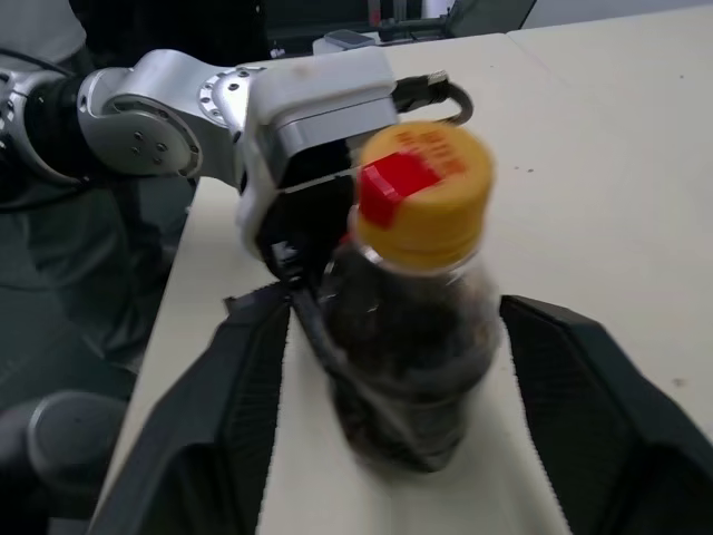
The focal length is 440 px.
**Along the viewing direction, how far away is the point at (420, 261), in centimetres? Format: JSON**
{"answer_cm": 9.1}

**What's the distance between the point at (197, 308) and the point at (500, 497), in centimetres? Format: JSON**
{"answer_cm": 20.2}

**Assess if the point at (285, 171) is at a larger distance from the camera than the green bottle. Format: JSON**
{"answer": null}

